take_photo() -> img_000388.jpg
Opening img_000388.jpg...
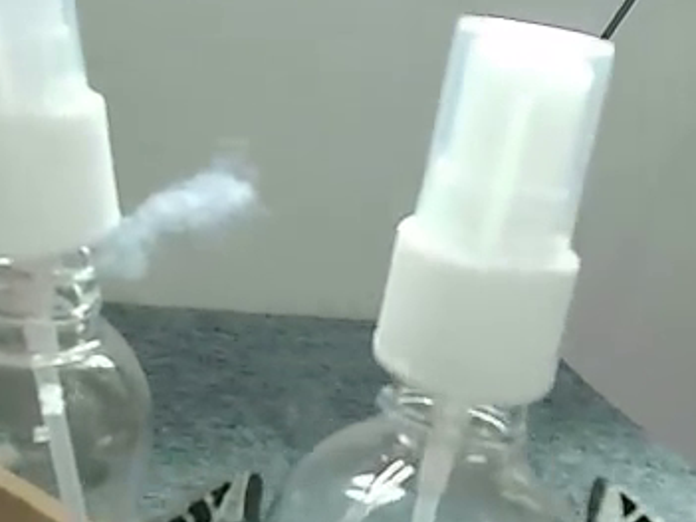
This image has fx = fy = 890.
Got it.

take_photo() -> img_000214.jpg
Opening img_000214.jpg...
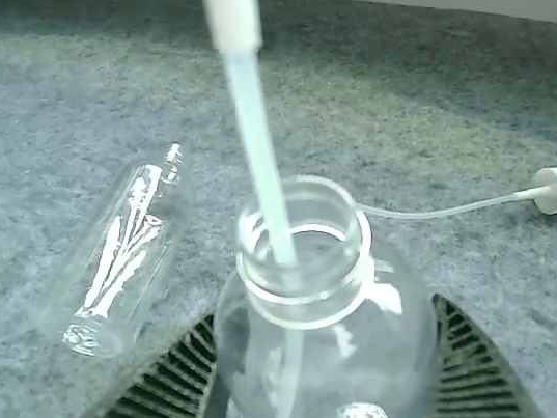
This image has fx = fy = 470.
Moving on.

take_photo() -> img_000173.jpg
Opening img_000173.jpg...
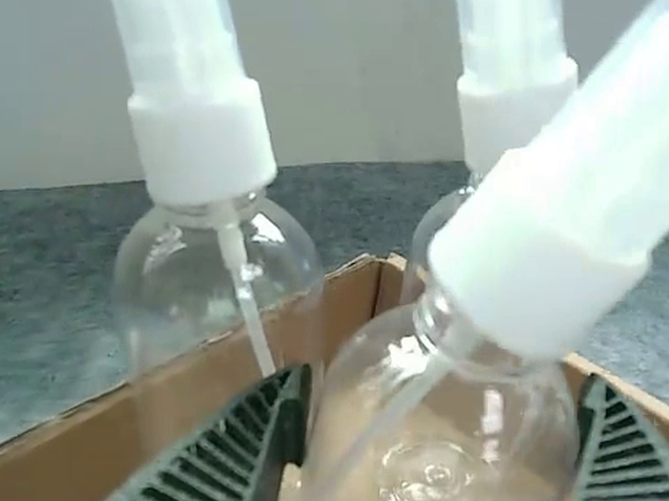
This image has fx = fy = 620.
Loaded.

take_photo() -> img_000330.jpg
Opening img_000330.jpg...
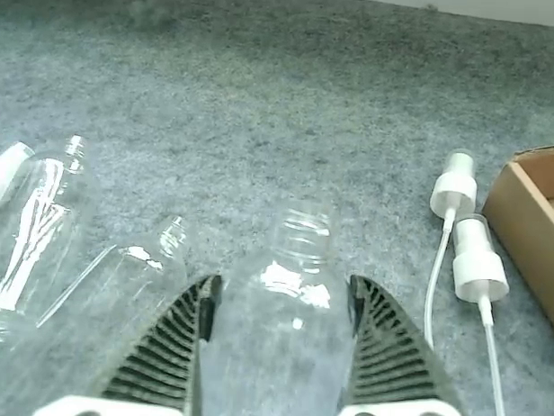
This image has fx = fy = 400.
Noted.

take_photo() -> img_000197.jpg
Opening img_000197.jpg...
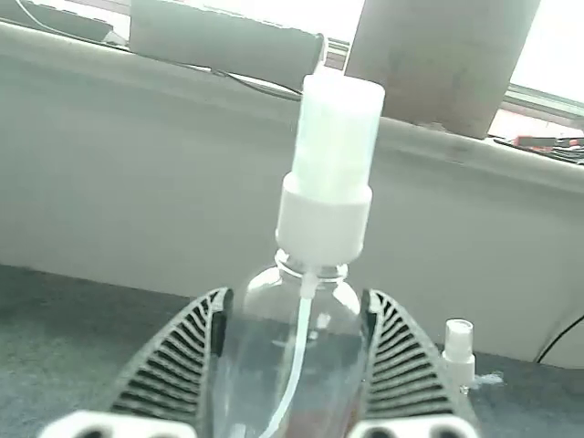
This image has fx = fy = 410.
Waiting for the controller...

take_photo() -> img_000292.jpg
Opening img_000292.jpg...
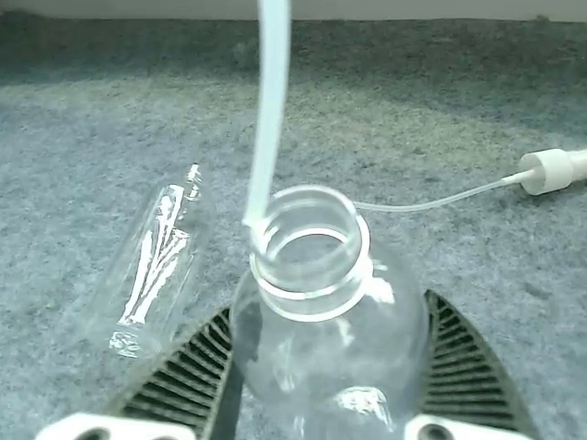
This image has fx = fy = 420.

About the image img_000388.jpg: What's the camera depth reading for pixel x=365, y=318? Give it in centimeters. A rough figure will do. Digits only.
44
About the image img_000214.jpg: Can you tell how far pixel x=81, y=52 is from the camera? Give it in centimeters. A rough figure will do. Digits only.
40
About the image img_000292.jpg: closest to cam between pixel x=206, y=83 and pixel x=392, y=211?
pixel x=392, y=211
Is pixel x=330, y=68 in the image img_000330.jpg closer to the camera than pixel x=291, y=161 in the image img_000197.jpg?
yes
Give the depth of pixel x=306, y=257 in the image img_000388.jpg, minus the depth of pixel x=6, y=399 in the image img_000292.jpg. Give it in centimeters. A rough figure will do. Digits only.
21
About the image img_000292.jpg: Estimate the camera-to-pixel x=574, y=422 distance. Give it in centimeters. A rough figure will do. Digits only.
15
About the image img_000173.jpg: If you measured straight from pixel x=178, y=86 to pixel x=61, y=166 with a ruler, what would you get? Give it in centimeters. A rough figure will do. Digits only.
27
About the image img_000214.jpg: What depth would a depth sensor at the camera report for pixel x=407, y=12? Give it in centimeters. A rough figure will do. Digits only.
40
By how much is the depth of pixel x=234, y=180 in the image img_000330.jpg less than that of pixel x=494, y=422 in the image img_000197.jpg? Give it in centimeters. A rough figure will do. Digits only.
19
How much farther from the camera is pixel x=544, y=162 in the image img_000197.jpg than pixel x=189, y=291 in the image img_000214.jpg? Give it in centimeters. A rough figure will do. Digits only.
23
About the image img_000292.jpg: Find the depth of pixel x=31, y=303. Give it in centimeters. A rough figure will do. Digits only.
24
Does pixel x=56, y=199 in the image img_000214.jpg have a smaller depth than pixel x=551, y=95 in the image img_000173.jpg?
no
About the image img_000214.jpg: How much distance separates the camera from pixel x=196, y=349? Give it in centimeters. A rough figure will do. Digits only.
10
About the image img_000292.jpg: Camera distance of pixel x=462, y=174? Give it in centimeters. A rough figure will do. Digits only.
25
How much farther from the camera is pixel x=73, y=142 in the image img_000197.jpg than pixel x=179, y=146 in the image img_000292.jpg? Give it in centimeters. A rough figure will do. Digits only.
13
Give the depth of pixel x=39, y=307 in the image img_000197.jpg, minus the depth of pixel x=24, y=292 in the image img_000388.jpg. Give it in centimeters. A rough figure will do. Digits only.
34
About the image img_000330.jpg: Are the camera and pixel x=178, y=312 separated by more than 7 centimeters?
yes
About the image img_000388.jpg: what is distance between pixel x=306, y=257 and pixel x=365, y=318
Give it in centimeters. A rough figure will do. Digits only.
5
